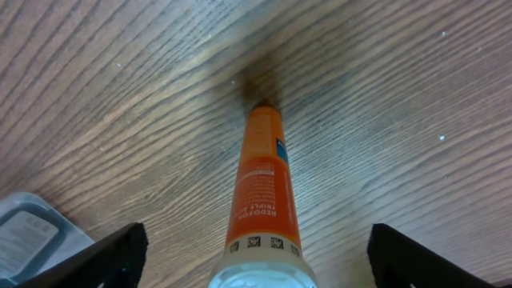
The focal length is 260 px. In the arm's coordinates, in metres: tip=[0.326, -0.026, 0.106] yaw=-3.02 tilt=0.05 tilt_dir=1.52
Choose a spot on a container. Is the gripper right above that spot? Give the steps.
Container: at (262, 263)
Where the gripper would land: (255, 119)
Gap right in the image ~ 0.003 m
Gap up in the image ~ 0.013 m (as if seen from straight overhead; perspective puts the point's pixel below the landing spot)
Image right, in the arm's axes = (cos(yaw), sin(yaw)) = (cos(-3.02), sin(-3.02)) = (-0.993, -0.121)
Image up, in the arm's axes = (-sin(yaw), cos(yaw)) = (0.121, -0.993)
Move = gap right * image right + gap up * image up = 0.003 * (-0.993, -0.121) + 0.013 * (0.121, -0.993) = (-0.001, -0.013) m
Target = tip + move = (0.326, -0.026) + (-0.001, -0.013) = (0.325, -0.039) m
Length of the move = sqrt((-0.001)**2 + (-0.013)**2) = 0.013 m
Lined up (within 0.02 m)? 0.013 < 0.02, so yes
